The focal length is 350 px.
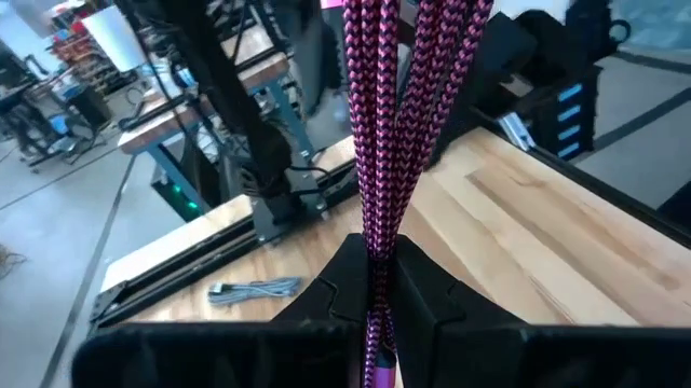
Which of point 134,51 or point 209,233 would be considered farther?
point 134,51

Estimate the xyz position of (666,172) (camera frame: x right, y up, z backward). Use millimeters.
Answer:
(1270, 95, -1375)

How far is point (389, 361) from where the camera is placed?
0.342ft

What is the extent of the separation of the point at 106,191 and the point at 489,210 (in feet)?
12.641

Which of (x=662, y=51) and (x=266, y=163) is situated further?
(x=662, y=51)

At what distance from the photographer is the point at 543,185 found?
45.7 cm

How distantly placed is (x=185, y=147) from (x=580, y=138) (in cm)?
163.2

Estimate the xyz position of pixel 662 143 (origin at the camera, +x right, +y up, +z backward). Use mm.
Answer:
(1351, 228, -1483)

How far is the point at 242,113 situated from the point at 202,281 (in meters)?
0.295

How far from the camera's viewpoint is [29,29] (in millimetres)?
3920

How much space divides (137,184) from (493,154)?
342.7cm

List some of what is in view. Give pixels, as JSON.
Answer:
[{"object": "cable", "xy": [385, 121]}]

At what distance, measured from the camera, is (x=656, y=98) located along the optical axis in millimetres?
1688

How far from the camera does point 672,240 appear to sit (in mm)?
348

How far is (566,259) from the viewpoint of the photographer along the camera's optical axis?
1.231 ft

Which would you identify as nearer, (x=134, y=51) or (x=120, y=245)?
(x=134, y=51)

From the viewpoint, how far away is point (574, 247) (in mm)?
382

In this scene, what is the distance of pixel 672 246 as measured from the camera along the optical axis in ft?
1.133
